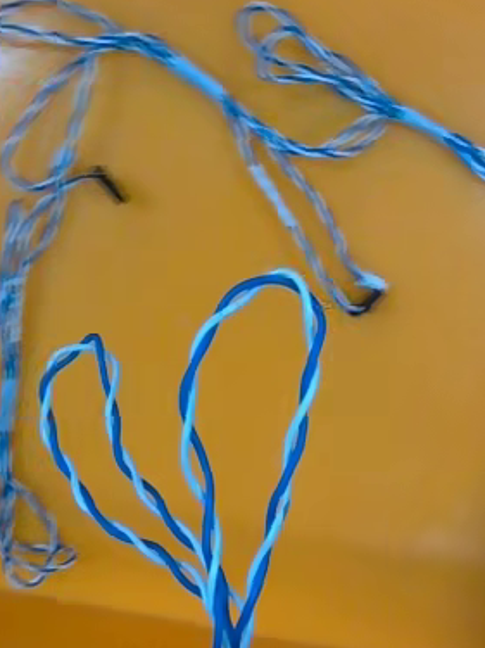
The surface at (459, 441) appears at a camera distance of 24.9 cm.
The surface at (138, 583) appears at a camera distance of 25.9 cm.
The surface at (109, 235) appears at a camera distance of 23.3 cm.
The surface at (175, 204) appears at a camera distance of 23.2 cm.
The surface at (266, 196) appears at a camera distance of 23.1 cm.
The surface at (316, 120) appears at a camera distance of 22.6 cm.
